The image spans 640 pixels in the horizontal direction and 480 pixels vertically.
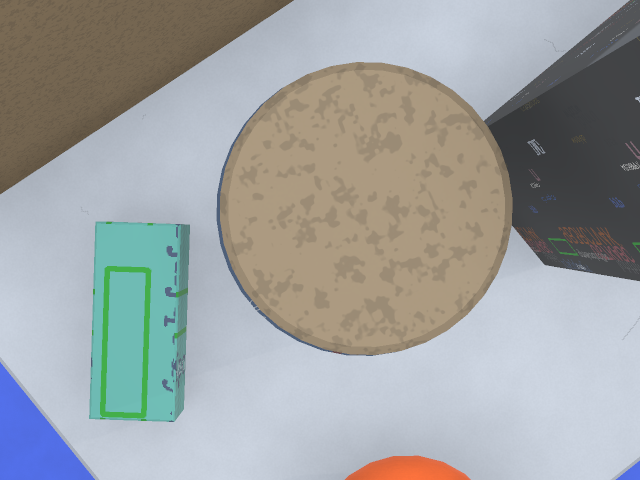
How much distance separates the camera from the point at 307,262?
0.195 meters

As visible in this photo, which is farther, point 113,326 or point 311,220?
point 113,326

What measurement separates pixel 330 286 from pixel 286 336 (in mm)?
154

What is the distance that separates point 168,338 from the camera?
32.2 cm

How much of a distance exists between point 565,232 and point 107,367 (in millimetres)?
162

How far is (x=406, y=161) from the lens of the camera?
19.5cm

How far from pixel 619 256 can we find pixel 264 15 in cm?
16.3

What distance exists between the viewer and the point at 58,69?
255 mm

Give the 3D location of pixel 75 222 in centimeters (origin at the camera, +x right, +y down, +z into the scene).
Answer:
(-9.2, -0.7, 34.6)

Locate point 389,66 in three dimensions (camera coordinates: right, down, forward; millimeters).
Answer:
(15, -37, 196)

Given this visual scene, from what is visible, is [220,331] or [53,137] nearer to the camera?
[53,137]

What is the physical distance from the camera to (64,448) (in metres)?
1.013

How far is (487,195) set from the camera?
0.641 ft

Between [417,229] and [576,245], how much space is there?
0.099 metres

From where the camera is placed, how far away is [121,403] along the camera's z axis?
0.322 m

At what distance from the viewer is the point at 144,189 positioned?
346 mm

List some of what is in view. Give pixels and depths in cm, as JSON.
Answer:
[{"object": "box", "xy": [139, 321], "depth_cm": 32.2}]

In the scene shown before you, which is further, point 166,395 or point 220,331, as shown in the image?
point 220,331
